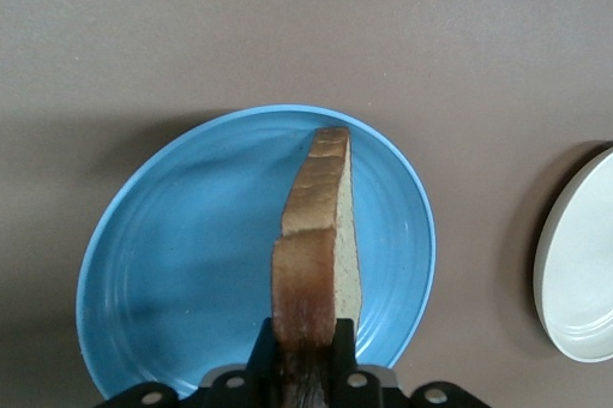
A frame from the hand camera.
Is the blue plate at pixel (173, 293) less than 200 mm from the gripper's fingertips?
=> yes
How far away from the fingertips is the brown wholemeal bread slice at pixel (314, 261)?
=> around 0.047 m
